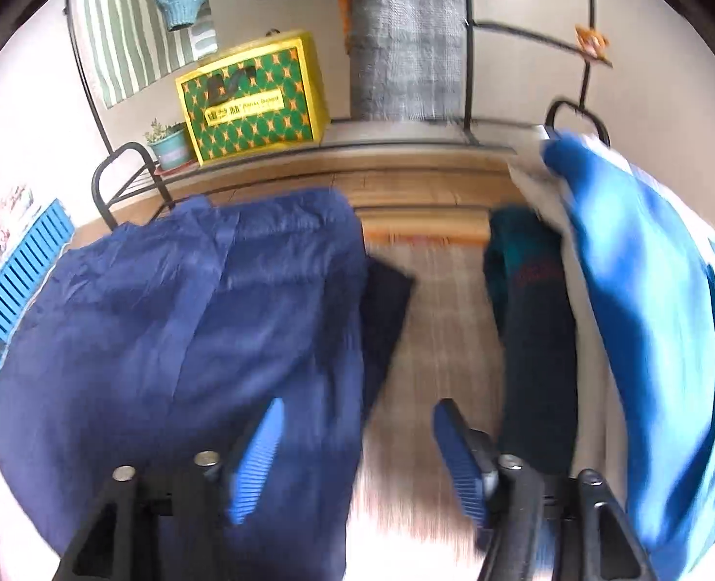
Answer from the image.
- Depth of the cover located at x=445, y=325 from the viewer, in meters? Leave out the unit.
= 0.201
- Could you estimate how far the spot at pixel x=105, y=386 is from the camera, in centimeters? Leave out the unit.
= 16.6
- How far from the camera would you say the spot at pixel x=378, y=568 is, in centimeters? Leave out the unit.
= 10.7
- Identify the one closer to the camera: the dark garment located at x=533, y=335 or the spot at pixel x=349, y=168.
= dark garment located at x=533, y=335
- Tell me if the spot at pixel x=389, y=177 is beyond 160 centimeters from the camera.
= Nope
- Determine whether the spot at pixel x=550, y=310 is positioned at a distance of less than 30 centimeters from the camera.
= Yep
